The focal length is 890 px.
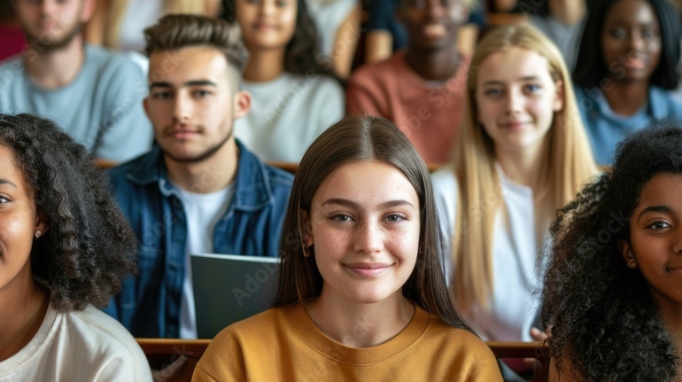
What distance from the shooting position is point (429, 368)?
145 cm

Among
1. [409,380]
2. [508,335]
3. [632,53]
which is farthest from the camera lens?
[632,53]

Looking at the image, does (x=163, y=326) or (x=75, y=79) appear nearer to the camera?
(x=163, y=326)

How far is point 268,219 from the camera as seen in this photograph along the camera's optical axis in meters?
2.31

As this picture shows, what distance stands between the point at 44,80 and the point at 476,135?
1.57 metres

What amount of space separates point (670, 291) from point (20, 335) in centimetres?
108

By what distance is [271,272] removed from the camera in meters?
1.73

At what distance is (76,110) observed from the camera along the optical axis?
3.10 metres

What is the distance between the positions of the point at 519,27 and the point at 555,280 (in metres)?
1.12

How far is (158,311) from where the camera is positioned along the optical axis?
224 centimetres

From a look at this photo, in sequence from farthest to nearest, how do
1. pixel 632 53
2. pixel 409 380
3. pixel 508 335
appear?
pixel 632 53 > pixel 508 335 > pixel 409 380

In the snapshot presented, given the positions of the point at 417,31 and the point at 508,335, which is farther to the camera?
the point at 417,31

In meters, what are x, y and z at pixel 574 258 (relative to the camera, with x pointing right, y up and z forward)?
(0.41, -0.12, 1.54)

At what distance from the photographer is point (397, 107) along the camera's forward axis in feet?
10.5

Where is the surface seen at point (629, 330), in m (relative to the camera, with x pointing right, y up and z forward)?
(0.48, -0.23, 1.46)

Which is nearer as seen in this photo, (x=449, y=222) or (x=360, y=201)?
(x=360, y=201)

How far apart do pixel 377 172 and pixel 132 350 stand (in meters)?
0.50

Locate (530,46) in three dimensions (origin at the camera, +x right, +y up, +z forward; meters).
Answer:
(0.51, 0.39, 2.40)

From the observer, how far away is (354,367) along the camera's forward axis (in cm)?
145

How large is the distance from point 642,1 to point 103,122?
6.16 feet

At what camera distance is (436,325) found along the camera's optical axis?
1514 mm

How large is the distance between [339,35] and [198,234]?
156cm

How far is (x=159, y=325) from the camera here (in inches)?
87.3
